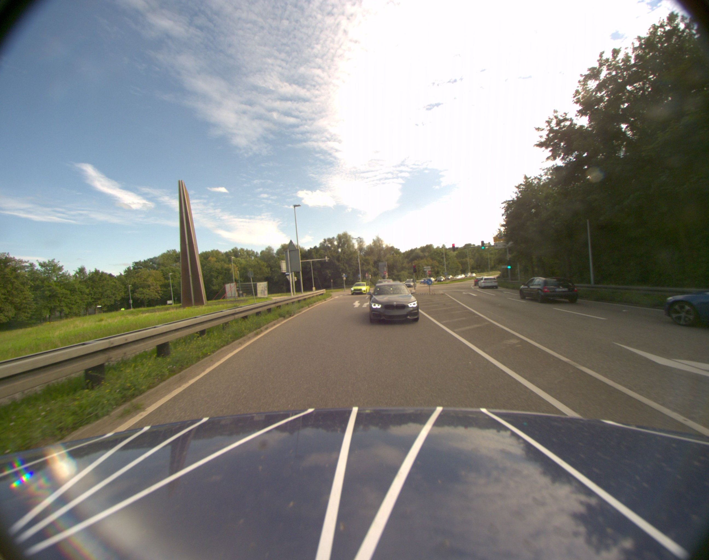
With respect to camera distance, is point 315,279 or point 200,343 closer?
point 200,343

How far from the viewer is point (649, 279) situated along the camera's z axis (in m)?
15.2

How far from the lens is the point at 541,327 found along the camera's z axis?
780cm

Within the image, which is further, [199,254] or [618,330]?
[199,254]

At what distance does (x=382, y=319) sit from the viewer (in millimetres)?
10225

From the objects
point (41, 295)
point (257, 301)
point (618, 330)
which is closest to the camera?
point (618, 330)

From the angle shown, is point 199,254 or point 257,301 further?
point 199,254

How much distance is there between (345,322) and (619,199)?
14.3 meters

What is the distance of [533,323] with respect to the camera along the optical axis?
846cm

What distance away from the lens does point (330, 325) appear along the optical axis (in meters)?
9.47

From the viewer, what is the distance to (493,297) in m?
19.0

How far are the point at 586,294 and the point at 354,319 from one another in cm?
1393

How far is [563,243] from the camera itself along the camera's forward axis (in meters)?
23.2

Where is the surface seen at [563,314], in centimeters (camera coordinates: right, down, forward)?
(834, 127, 1002)

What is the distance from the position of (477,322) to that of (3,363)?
521 inches

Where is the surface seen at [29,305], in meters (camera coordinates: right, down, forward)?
(-57.74, 4.08, 44.07)

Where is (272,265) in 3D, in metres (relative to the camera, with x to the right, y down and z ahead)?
(-26.07, -5.45, 77.82)

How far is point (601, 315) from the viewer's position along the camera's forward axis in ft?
31.1

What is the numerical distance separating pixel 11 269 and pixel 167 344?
226 ft

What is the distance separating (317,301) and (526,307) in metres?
12.9

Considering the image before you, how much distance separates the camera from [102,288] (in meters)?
66.0

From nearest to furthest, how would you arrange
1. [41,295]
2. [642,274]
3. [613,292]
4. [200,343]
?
[200,343] < [613,292] < [642,274] < [41,295]

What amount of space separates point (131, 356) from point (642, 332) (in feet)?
37.8
